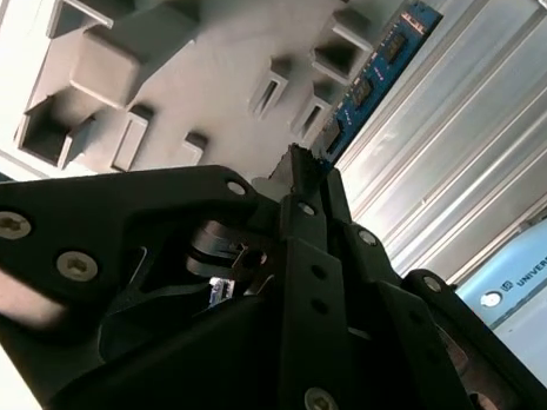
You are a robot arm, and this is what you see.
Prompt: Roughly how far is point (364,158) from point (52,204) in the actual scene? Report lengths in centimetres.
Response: 31.9

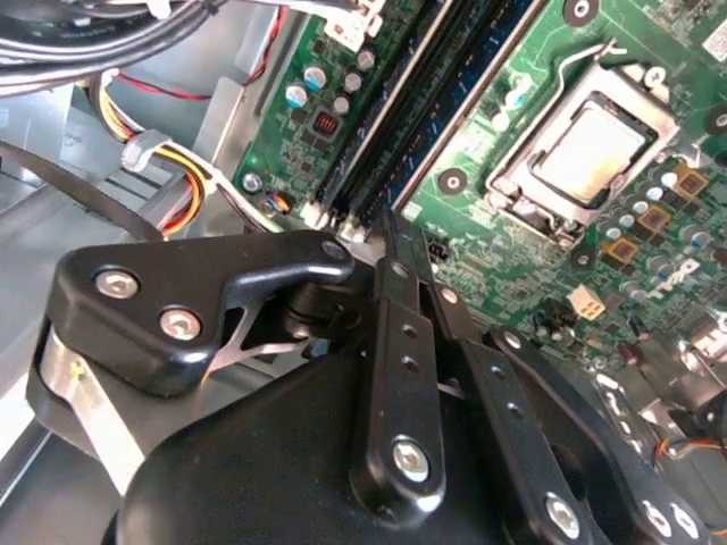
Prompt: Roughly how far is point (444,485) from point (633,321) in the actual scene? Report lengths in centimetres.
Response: 20.6

